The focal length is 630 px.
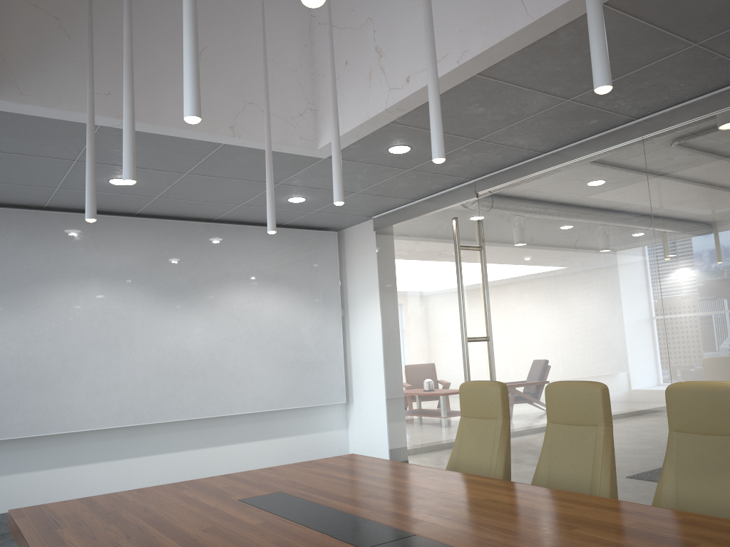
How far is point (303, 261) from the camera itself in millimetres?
8894

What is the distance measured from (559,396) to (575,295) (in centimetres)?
226

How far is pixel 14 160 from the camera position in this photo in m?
5.55

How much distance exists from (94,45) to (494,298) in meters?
4.46

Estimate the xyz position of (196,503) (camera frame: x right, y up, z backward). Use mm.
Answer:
(-912, -1243, -3418)

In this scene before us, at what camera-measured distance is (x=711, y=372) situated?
4.90 m

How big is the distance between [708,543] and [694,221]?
11.1 ft

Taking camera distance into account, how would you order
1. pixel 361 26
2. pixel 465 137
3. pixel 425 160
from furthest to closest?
1. pixel 425 160
2. pixel 465 137
3. pixel 361 26

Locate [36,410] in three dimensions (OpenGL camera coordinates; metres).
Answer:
(-3.53, -1.47, -6.78)

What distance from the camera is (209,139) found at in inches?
207

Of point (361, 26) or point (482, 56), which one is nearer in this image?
point (482, 56)

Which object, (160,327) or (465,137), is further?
(160,327)

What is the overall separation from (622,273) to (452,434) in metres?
2.85

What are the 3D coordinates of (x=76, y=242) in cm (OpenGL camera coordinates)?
(-330, 36, -724)

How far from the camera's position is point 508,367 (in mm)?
6615

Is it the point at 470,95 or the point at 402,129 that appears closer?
the point at 470,95

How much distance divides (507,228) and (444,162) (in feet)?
3.31

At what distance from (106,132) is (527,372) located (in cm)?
448

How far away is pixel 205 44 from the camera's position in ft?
17.1

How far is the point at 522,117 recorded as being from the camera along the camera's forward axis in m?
5.21

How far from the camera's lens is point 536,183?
637 cm

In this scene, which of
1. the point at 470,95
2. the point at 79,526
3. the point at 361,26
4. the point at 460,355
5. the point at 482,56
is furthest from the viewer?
the point at 460,355

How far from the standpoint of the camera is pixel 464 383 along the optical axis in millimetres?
4636
